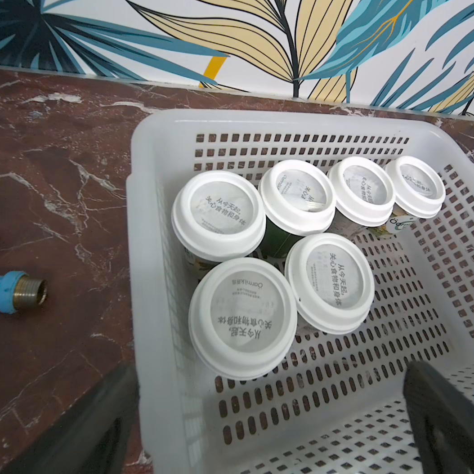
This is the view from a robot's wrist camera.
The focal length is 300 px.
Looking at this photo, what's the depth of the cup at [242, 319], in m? 0.197 metres
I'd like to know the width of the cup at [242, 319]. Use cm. 6.8 centimetres
